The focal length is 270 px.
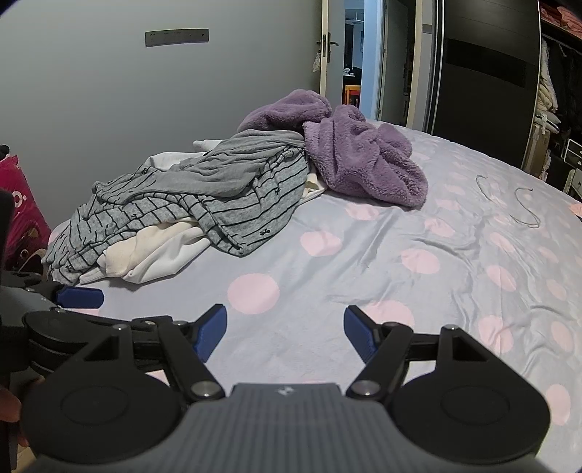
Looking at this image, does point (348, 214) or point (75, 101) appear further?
point (75, 101)

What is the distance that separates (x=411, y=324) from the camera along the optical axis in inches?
12.20

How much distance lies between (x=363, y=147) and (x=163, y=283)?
44.2 cm

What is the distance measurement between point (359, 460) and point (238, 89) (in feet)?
5.078

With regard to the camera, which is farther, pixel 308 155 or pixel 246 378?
pixel 308 155

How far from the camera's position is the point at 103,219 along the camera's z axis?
431mm

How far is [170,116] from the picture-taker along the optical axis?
1.091 metres

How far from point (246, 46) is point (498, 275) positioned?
149.6 centimetres

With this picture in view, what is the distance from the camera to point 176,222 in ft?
1.363

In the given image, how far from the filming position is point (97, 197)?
1.520 ft

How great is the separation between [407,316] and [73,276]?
0.509 metres

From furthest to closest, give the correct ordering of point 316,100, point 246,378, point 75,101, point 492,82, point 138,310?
1. point 492,82
2. point 75,101
3. point 316,100
4. point 138,310
5. point 246,378

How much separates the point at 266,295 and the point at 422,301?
21.4cm

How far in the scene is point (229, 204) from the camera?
43.3 centimetres

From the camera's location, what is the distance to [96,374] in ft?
0.173

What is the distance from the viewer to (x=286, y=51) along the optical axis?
4.401 feet

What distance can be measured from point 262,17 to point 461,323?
5.436 ft

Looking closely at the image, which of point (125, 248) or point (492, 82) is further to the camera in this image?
point (492, 82)

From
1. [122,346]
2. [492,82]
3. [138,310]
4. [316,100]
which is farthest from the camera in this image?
[492,82]

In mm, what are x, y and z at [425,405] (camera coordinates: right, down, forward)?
(31, 35, 48)

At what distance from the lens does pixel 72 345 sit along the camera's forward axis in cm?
8.3

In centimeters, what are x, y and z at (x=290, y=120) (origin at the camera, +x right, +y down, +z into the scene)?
(0.9, -29.7, 58.1)

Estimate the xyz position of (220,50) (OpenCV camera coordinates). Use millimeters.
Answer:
(-332, -1004, 1084)
